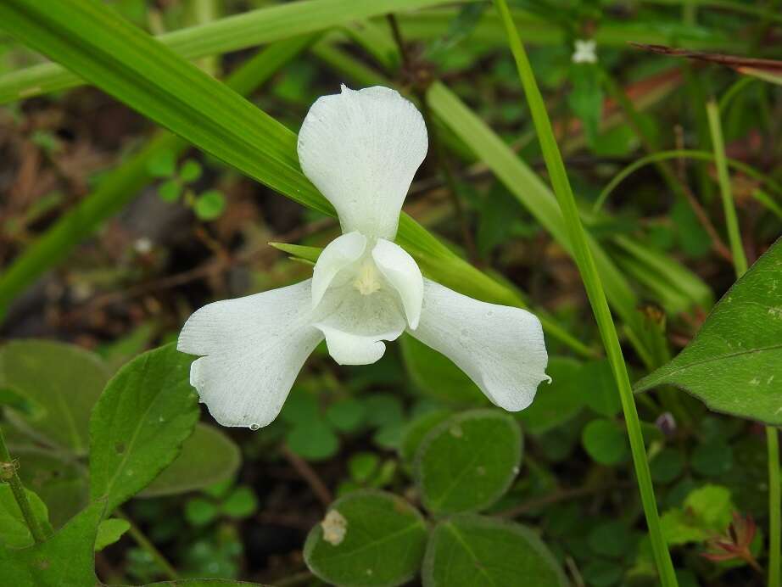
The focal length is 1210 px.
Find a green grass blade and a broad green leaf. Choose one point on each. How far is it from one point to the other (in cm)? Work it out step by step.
Green grass blade: pixel (528, 192), depth ≈ 19.5 cm
Broad green leaf: pixel (141, 423), depth ≈ 15.5 cm
Difference in the image plane ≈ 6.4 cm
Depth difference = 19.5 − 15.5 = 4.0 cm
Straight-line distance = √(difference in the image plane² + depth difference²) = √(6.4² + 4.0²) = 7.5 cm
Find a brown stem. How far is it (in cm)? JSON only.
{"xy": [434, 140], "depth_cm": 20.1}
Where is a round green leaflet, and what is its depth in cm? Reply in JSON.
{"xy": [468, 461], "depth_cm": 16.9}
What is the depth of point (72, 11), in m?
0.15
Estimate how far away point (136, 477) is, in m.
0.15
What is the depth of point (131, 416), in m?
0.15
